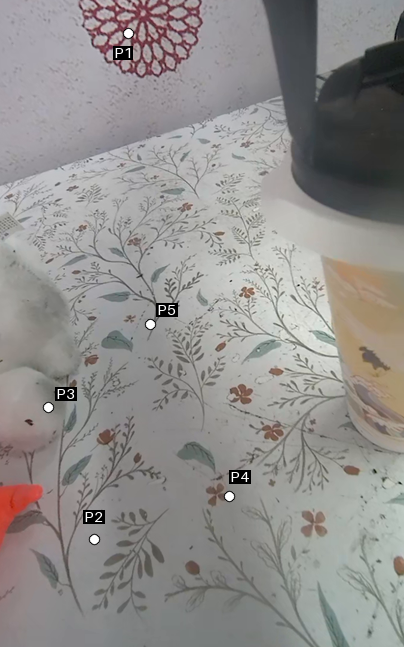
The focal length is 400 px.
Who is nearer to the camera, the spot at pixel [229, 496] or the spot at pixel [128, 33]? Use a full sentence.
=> Of the spot at pixel [229, 496] and the spot at pixel [128, 33], the one in front from the camera's view is the spot at pixel [229, 496].
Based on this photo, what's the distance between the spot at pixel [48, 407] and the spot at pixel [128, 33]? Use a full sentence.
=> From the spot at pixel [48, 407] to the spot at pixel [128, 33] it is 59.4 cm.
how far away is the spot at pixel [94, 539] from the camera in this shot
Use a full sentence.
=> The depth at the spot at pixel [94, 539] is 25.5 cm.
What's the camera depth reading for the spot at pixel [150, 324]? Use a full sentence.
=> The spot at pixel [150, 324] lies at roughly 36.7 cm from the camera.
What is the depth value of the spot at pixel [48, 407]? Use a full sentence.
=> The depth at the spot at pixel [48, 407] is 28.2 cm.
